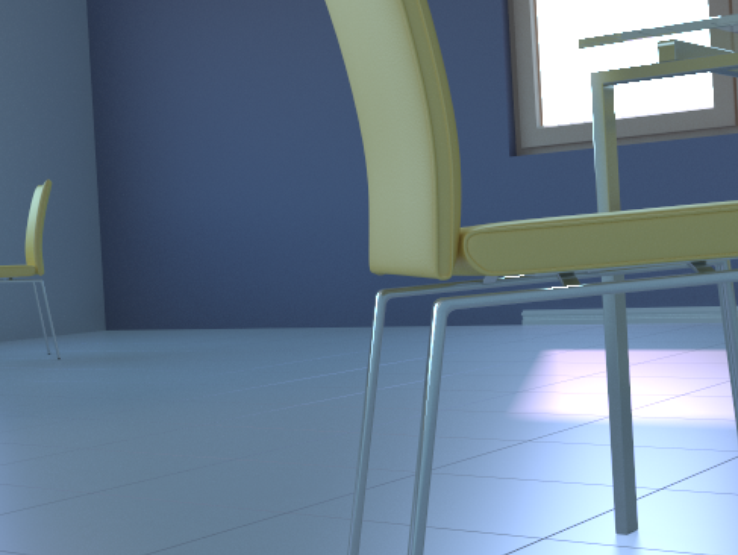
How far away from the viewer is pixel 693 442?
2360mm

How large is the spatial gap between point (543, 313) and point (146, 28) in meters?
2.66

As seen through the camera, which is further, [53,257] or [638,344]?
[53,257]

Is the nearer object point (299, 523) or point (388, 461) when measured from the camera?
point (299, 523)

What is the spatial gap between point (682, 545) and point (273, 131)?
5.06 metres

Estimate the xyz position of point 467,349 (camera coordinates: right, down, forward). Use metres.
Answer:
(0.33, 0.24, 4.62)

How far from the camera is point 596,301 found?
5.61 m

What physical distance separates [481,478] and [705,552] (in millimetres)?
570

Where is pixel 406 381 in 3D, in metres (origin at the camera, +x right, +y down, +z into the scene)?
(0.10, 0.28, 3.63)

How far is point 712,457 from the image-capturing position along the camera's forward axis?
2.19 meters

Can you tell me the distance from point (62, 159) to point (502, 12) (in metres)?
2.52

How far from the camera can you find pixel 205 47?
6700 millimetres

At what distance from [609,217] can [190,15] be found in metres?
5.86

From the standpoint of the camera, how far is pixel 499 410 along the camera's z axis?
2.91 m

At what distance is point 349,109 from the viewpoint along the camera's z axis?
6.23m

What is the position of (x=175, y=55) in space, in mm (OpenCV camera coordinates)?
(-991, -1138, 6815)

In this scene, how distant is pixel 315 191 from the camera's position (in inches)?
250

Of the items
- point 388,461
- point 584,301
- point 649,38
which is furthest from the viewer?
point 584,301

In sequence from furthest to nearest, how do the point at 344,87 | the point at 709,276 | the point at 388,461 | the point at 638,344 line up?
the point at 344,87
the point at 638,344
the point at 388,461
the point at 709,276

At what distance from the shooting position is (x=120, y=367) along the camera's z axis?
457cm

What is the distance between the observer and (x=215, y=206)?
671 cm

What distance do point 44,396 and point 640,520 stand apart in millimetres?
2307

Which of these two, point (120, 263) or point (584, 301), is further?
point (120, 263)
